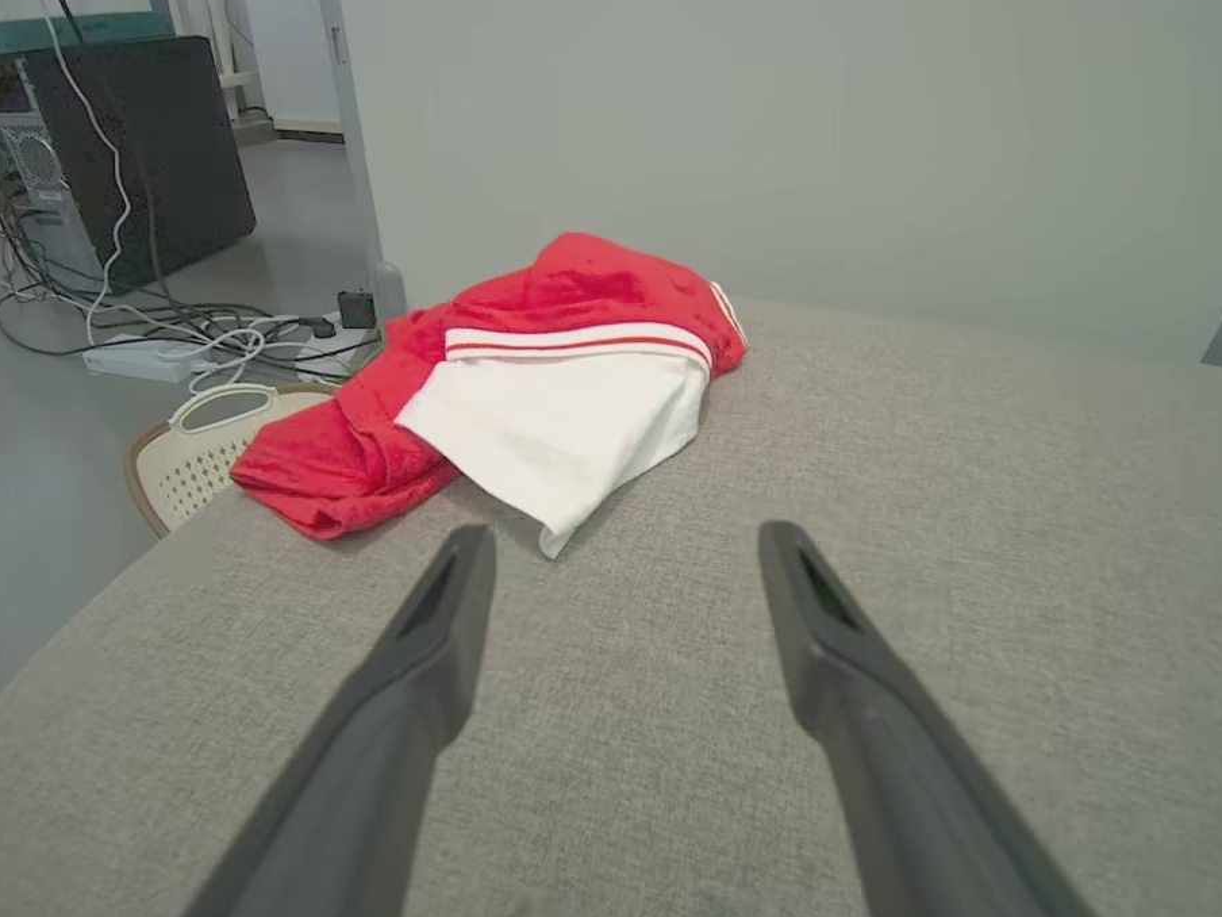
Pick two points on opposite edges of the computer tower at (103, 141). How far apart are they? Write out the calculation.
True size ≈ 45.1 cm
Edge pixels: (78, 44), (141, 285)
Apparent size = √((141 - 78)² + (285 - 44)²) = 249 px
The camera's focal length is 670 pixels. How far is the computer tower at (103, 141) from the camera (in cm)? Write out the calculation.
Distance from the camera = focal length × true size / apparent size = 670 × 45.1 / 249 = 121.4 cm
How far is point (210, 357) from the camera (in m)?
1.13
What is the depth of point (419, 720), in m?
0.07
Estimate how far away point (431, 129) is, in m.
0.75
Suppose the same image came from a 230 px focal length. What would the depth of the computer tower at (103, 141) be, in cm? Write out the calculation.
Distance from the camera = focal length × true size / apparent size = 230 × 45.1 / 249 = 41.7 cm
